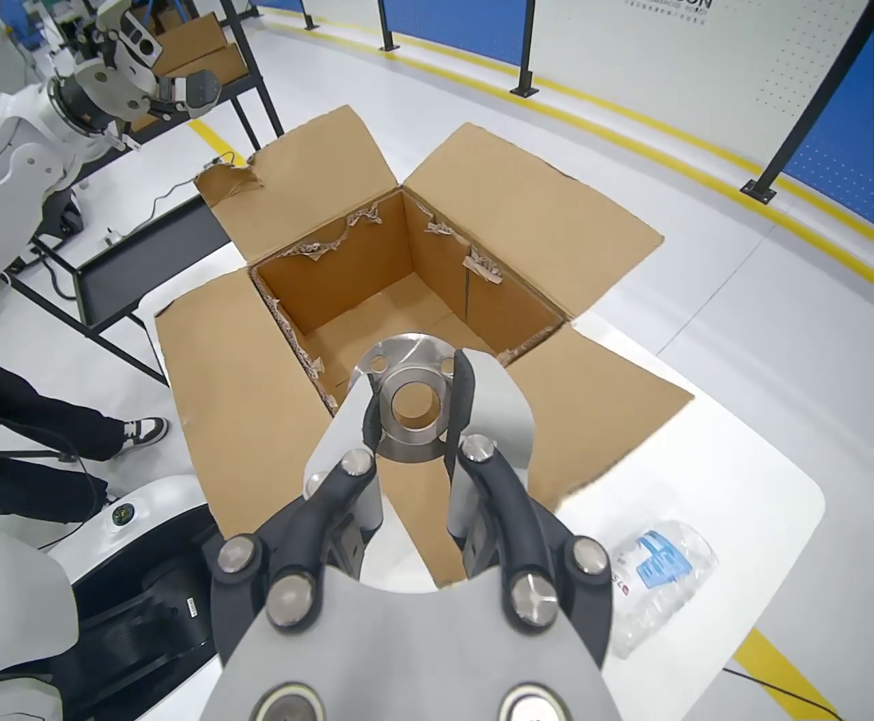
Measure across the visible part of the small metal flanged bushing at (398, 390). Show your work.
Actual size ≈ 4.8 cm
Opposite edges: (393, 459), (404, 334)
Apparent size = sqrt((404 - 393)^2 + (459 - 334)^2) = 125 px
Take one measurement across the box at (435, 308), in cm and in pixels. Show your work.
Actual size ≈ 47.0 cm
Opposite edges: (158, 331), (600, 295)
Apparent size = sqrt((600 - 158)^2 + (331 - 295)^2) = 443 px
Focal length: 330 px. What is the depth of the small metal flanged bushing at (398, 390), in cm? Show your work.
Depth = focal length * actual size / apparent size = 330 * 4.8 / 125 = 12.7 cm
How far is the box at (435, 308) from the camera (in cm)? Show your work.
Depth = focal length * actual size / apparent size = 330 * 47.0 / 443 = 35.0 cm
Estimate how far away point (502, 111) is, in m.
2.018
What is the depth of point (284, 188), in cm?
42.0
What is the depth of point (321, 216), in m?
0.431
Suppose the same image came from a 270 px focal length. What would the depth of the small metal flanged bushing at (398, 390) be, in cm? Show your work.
Depth = focal length * actual size / apparent size = 270 * 4.8 / 125 = 10.4 cm
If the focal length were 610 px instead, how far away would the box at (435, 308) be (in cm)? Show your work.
Depth = focal length * actual size / apparent size = 610 * 47.0 / 443 = 64.7 cm
